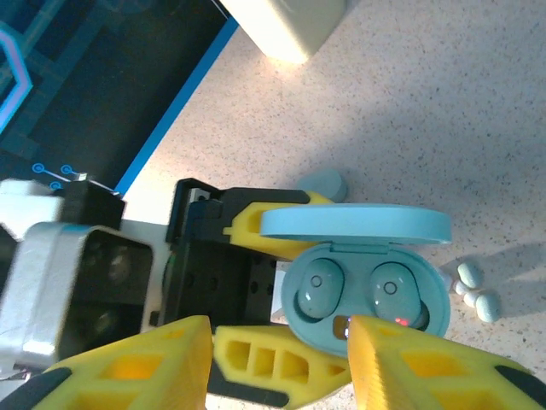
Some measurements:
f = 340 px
tool tip to the blue earbud at column 319, row 294, distance please
Tell me briefly. The blue earbud at column 319, row 294 lies roughly 3.0 centimeters from the fingertips.
